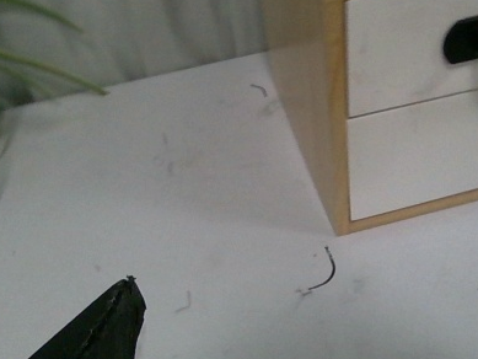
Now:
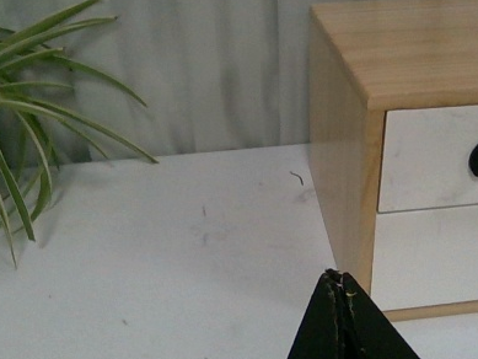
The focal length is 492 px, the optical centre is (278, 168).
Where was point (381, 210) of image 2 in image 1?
[351, 115]
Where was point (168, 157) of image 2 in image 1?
[118, 86]
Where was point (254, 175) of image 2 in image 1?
[214, 92]
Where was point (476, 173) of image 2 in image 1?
[451, 61]
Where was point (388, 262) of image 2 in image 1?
[365, 168]
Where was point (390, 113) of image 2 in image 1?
[349, 3]
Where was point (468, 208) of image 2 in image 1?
[445, 99]
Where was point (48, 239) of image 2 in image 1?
[1, 192]
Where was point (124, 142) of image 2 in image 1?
[66, 75]
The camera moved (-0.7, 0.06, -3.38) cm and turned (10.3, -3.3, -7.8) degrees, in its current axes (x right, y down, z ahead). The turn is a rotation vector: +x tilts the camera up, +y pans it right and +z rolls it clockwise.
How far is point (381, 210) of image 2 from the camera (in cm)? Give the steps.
Match in image 1: (351, 115)
Lens distortion: small
With the camera's turn undone = (351, 115) rotated by (-10.3, 3.3, 7.8) degrees = (381, 216)
Parallax in y = 216 - 210 = 6 px, too small to triangulate
Depth ≈ 34.8 cm
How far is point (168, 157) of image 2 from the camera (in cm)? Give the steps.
Match in image 1: (118, 86)
Lens distortion: small
With the camera's turn undone = (118, 86) rotated by (-10.3, 3.3, 7.8) degrees = (157, 157)
Parallax in x = 157 - 168 = -11 px
Pixels from centre = 157 - 278 = -121 px
Depth = (focal length × move right - pixels from centre × move ahead) / parallax = (492 × (-0.7) - (-121) × (-3.38)) / (-11) = (-344.4 - 408.98) / (-11) = -753.38 / (-11) = 68.5 cm
